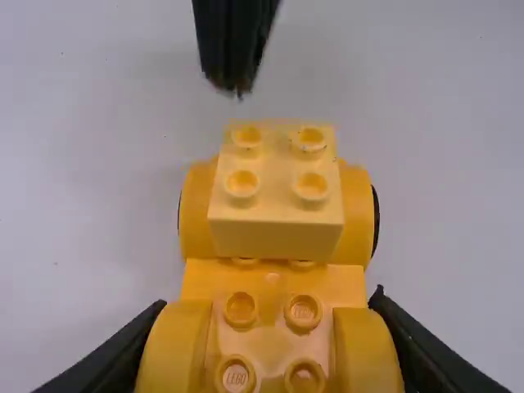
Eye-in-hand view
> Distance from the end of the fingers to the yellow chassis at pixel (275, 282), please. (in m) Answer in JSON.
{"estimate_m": 0.016}
